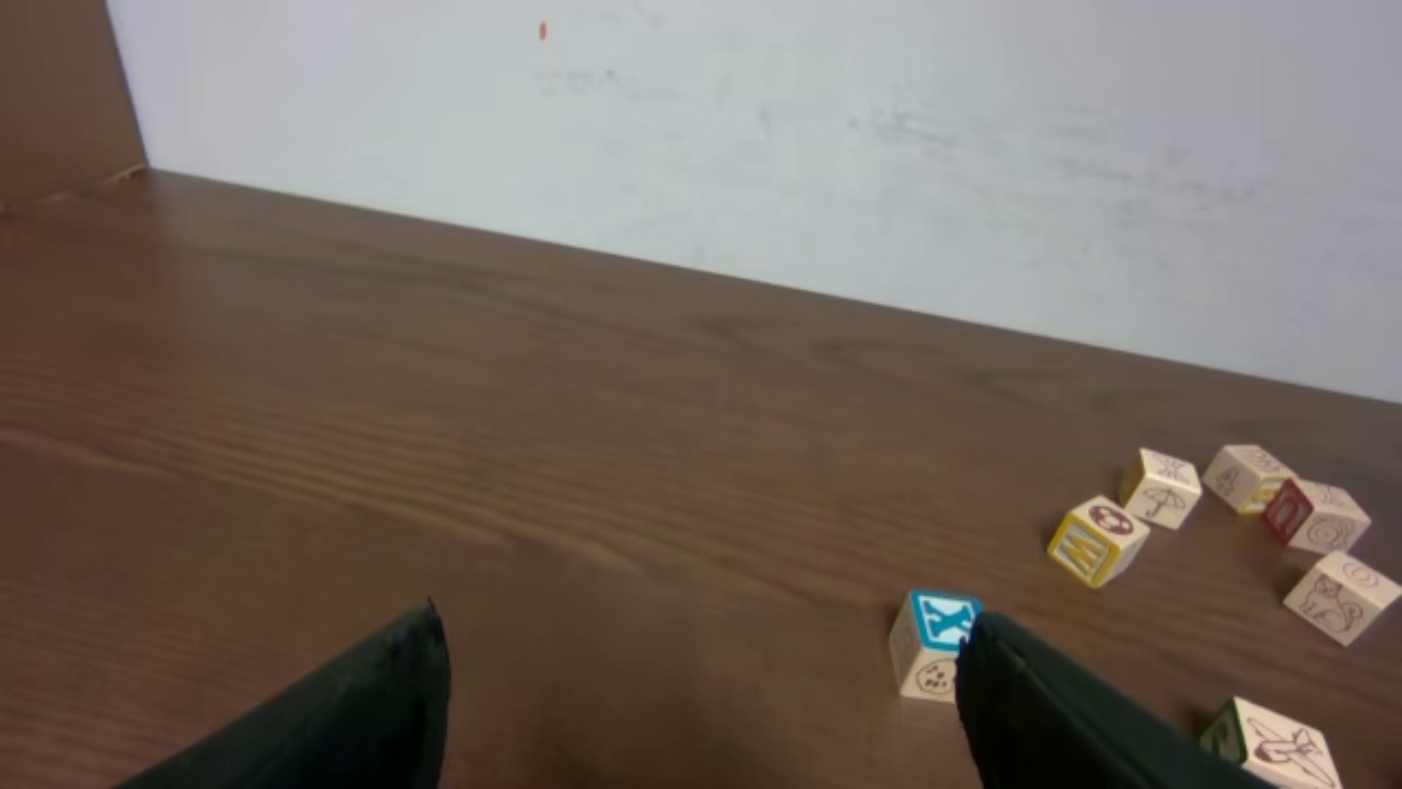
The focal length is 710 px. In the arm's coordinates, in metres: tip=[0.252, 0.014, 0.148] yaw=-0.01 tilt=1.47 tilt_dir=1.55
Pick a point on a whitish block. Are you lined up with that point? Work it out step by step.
Whitish block: at (1162, 492)
Where the gripper would land if it went straight down: below the picture
Gap right in the picture ≈ 0.278 m
Gap up in the picture ≈ 0.244 m
Picture right, in the arm's axes = (cos(yaw), sin(yaw)) = (cos(-0.01), sin(-0.01)) = (1.000, -0.010)
Picture up, in the arm's axes = (-sin(yaw), cos(yaw)) = (0.010, 1.000)
Move = gap right × picture right + gap up × picture up = 0.278 × (1.000, -0.010) + 0.244 × (0.010, 1.000) = (0.280, 0.241) m
Goal = tip + move = (0.252, 0.014) + (0.280, 0.241) = (0.532, 0.255) m
Length of the move = √(0.280² + 0.241²) = 0.369 m
Lined up (within 0.02 m)? 0.369 ≥ 0.02, so no
